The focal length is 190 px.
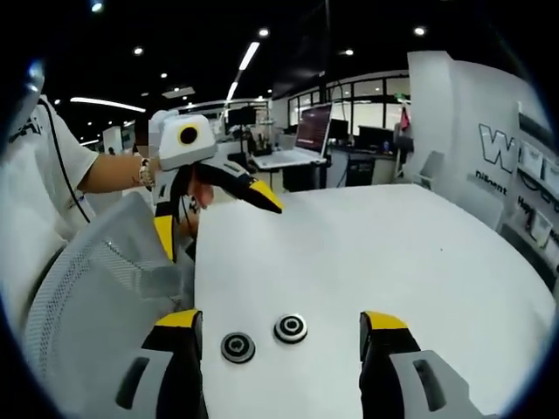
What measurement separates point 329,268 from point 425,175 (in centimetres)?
216.8

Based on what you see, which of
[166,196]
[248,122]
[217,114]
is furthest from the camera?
[217,114]

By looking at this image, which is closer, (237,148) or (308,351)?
(308,351)

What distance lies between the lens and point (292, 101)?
4.530m

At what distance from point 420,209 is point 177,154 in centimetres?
78.5

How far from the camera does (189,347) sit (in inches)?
3.59

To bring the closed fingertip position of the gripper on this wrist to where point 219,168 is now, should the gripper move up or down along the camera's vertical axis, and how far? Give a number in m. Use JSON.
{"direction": "up", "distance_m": 0.130}

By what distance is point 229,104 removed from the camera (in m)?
4.276

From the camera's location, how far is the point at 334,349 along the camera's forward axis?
19.4cm

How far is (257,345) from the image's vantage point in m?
0.203

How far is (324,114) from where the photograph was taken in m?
0.622

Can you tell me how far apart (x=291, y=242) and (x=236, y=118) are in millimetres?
3437

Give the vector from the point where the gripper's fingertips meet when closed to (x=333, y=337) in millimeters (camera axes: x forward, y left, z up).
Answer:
(85, -66, -95)

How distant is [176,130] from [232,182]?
0.317ft

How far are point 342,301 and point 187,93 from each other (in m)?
5.149

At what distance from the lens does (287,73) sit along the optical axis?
10.740ft

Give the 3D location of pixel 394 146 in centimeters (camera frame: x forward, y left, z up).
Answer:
(197.1, -149.2, 101.7)

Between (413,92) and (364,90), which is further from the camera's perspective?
(364,90)

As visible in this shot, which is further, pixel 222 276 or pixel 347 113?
pixel 347 113

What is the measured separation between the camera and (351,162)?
1963 mm

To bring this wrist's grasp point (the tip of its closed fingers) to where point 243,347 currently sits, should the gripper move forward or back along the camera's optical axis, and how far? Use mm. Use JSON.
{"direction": "forward", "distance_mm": 58}

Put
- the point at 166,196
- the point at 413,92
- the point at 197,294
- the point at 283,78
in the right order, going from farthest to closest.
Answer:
the point at 283,78
the point at 413,92
the point at 197,294
the point at 166,196

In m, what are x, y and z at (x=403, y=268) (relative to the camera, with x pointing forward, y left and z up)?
(0.319, -0.256, -0.096)

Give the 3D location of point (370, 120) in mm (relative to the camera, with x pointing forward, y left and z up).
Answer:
(2901, -1732, 1986)

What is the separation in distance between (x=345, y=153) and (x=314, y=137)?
4.620ft

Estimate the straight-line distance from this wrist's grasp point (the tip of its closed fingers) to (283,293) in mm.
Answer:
167

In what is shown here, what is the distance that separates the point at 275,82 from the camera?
12.154 ft
